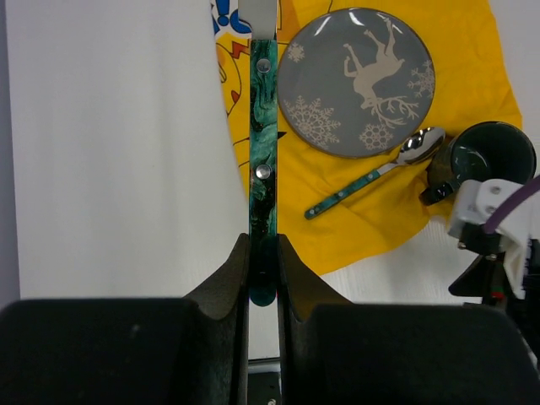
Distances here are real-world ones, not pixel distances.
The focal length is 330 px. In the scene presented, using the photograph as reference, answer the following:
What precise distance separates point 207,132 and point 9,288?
1.264 ft

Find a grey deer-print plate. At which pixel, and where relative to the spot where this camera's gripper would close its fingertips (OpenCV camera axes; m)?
[356, 80], offset (0.123, -0.191, 0.311)

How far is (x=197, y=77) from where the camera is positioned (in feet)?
1.61

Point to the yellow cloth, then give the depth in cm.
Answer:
(371,228), 44.5 cm

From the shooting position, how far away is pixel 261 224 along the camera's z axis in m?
0.13

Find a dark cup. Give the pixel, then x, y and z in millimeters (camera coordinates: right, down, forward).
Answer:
[489,156], at (282, -61, 422)

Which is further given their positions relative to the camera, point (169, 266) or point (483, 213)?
point (169, 266)

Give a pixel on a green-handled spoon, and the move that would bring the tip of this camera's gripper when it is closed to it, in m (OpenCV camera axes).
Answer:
(371,177), offset (0.138, -0.054, 0.292)

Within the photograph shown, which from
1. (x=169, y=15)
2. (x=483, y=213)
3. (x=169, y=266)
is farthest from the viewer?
(x=169, y=15)

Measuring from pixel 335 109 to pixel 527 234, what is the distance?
0.30m

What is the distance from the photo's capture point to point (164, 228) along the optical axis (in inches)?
18.87

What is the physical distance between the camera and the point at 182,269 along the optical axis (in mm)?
472

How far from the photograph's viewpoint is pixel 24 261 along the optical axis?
1.636ft

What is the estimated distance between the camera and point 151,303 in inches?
1.36

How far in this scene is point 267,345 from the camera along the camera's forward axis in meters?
0.45

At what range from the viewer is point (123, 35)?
51.0 centimetres

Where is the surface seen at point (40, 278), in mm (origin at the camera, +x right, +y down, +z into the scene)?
(-346, 111, 494)

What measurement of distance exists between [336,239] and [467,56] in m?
0.30

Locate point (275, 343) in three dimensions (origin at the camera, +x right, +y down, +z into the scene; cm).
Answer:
(0.7, 19.0, 45.0)

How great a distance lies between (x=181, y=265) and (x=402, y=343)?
468 mm

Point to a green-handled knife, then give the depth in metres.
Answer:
[262,126], 0.132 metres

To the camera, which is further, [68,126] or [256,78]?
[68,126]
